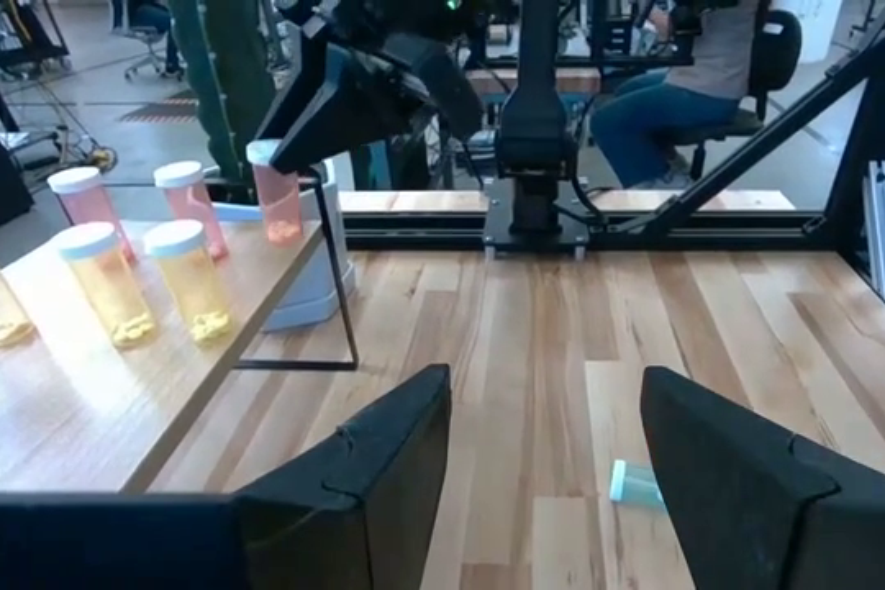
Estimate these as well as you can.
horizontal and vertical end effector correction for the pink bottle at 179,177 = 210 mm left, then 16 mm up
the pink bottle at 179,177 approach depth from the fingertips = 227 mm
